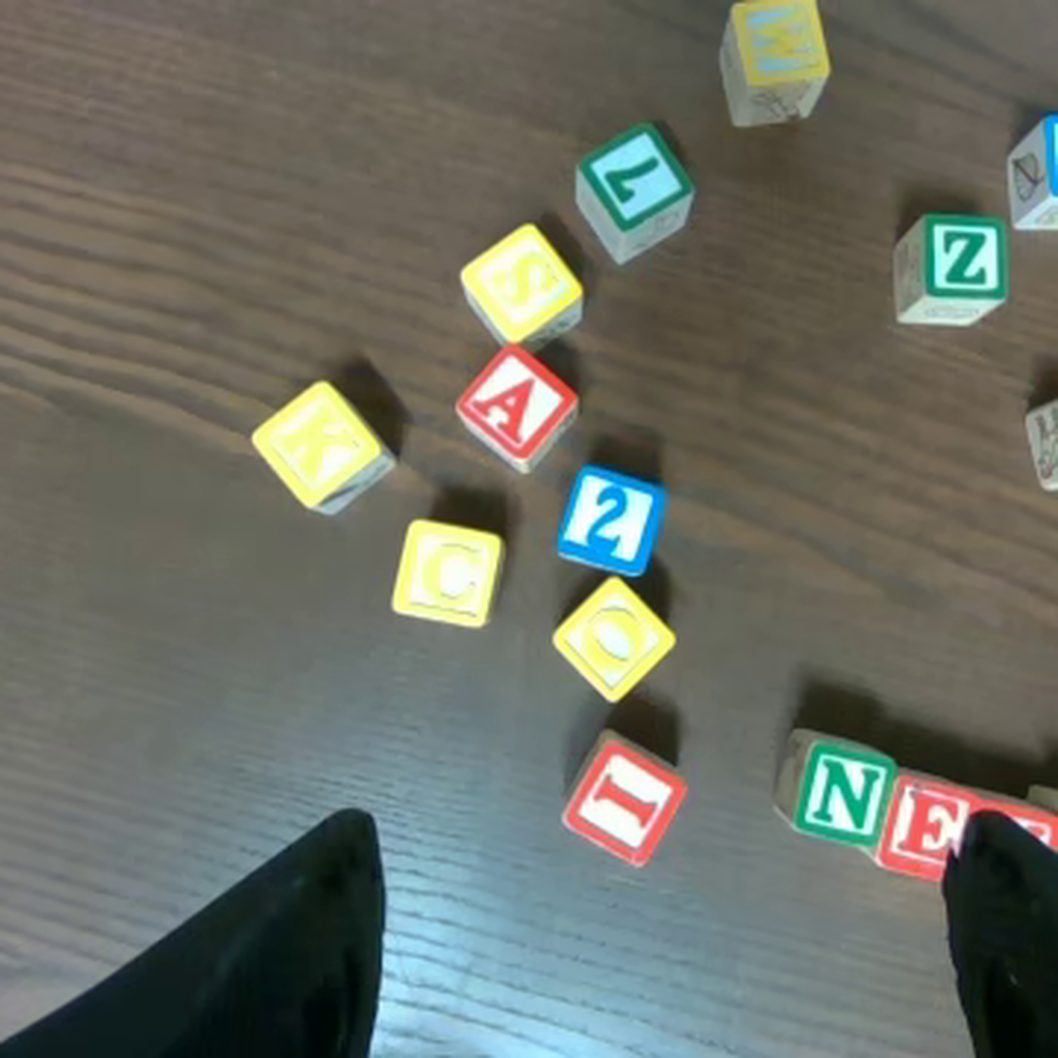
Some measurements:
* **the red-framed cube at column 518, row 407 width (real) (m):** 0.032
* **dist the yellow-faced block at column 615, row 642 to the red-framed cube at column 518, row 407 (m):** 0.082
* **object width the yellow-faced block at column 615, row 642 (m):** 0.030
